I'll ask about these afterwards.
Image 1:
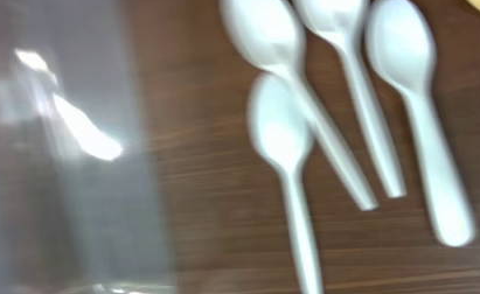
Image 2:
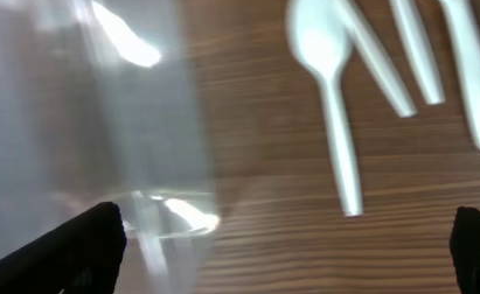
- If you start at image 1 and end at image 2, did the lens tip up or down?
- down
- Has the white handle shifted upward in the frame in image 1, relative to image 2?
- no
